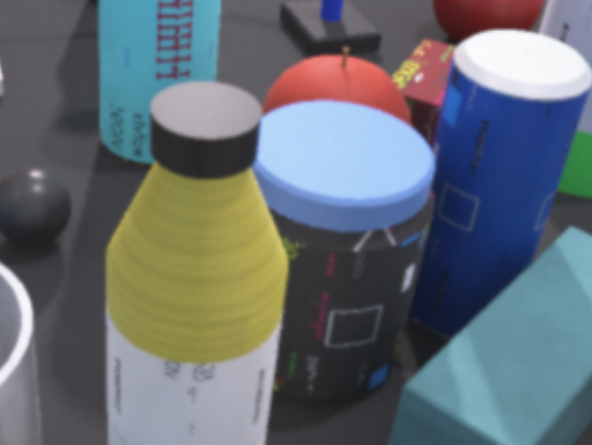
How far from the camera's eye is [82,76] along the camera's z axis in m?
0.599

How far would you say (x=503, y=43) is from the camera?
0.384 meters

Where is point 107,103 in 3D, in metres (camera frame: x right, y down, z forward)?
(-0.105, -0.067, 0.508)

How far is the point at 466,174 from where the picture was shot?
1.267 ft

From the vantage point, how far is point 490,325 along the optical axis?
36.7cm

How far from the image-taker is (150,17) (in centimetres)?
46.4

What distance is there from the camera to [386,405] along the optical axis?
1.322ft

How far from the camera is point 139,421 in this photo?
0.288m

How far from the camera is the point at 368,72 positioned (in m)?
0.485

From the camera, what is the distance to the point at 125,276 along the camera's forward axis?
26.2 cm
